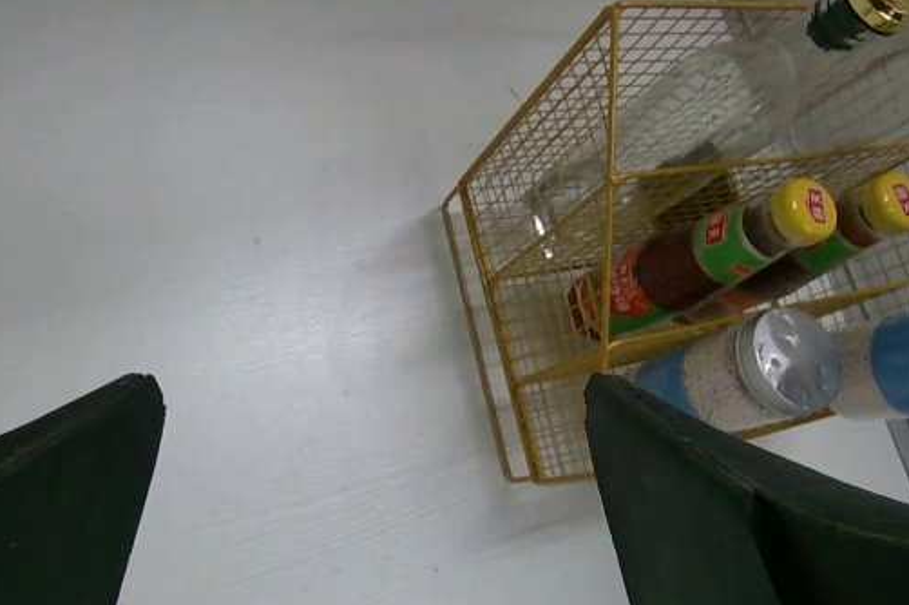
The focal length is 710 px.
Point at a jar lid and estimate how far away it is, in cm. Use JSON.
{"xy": [803, 207], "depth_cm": 34.7}
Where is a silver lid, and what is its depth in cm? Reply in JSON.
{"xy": [786, 355], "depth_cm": 36.6}
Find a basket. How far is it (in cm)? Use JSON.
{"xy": [513, 316], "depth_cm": 52.4}
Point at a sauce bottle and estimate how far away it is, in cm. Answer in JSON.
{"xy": [690, 261], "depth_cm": 40.4}
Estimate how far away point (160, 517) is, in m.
0.433
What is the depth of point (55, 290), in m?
0.449
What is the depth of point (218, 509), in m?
0.444
